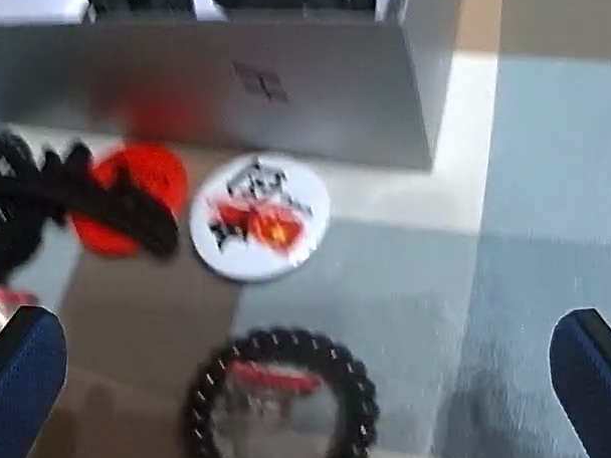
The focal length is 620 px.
What's the camera's distance to the round badge seen at (262, 213)? (Unit: centimetres)
Answer:
17.9
To grasp the round badge seen at (262, 213), what opening width is needed? (Unit: centimetres)
Answer:
4.2
